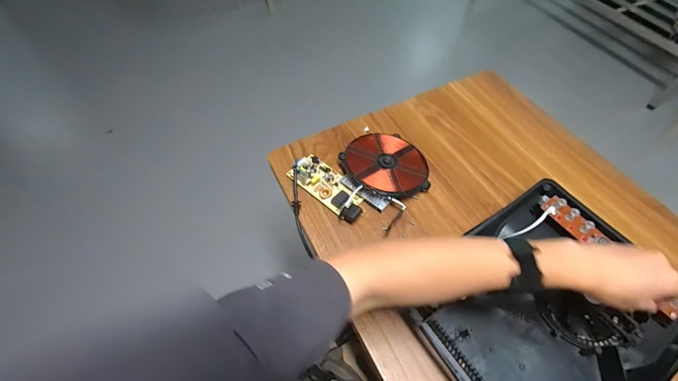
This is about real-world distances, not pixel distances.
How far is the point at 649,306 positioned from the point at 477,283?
229 mm

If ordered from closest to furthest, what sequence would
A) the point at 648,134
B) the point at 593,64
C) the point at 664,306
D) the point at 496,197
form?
the point at 664,306, the point at 496,197, the point at 648,134, the point at 593,64

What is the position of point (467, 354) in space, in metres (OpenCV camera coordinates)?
(0.172, 0.219, 0.426)

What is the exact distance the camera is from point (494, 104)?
73.2 cm

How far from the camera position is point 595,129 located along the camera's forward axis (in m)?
2.003

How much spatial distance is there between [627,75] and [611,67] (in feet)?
0.338

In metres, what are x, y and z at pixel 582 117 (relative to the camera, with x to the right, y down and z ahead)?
(1.561, -0.468, 2.046)

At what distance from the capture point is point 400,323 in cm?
46.8

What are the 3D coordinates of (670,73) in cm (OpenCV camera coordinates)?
(177.5, -62.4, 170.9)

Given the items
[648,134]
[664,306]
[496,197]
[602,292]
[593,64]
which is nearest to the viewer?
[602,292]

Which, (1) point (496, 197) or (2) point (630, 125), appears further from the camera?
(2) point (630, 125)

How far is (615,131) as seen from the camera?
6.291 feet

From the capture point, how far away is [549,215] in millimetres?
509

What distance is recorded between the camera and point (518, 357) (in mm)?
430

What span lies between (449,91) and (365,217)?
390mm

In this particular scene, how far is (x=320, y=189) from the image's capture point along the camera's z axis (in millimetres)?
587

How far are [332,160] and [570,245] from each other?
0.412m

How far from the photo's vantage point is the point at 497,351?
1.415 feet

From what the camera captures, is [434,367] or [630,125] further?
[630,125]

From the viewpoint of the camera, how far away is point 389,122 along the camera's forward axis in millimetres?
694

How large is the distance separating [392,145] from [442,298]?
35.5 centimetres

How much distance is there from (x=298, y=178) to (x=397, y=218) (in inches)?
7.57

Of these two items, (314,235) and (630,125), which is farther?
(630,125)
